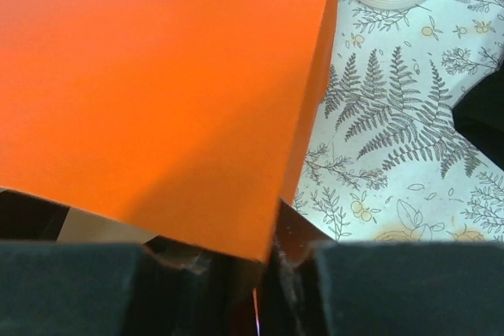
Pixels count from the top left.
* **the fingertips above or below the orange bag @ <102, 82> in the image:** below
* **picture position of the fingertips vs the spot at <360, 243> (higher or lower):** higher
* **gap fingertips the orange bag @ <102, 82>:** 65 millimeters
